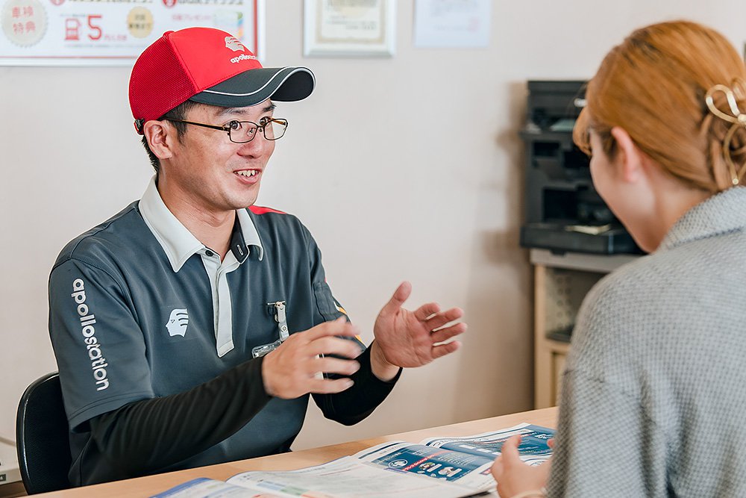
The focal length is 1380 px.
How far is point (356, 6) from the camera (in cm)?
272.1
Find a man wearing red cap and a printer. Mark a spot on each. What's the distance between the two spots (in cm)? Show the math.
Man wearing red cap: at (213, 289), depth ~ 191.3 cm
Printer: at (563, 179), depth ~ 292.9 cm
Offset in the image plane ~ 65.7 cm
Depth offset = 292.9 - 191.3 = 101.6 cm
Total distance = sqrt(offset in the image plane**2 + depth offset**2) = sqrt(65.7**2 + 101.6**2) = 121.0 cm
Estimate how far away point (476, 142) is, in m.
2.971
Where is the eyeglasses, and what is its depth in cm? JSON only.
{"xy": [248, 129], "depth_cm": 195.3}
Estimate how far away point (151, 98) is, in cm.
192.6
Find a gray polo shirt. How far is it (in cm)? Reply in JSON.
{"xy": [179, 315], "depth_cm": 186.4}
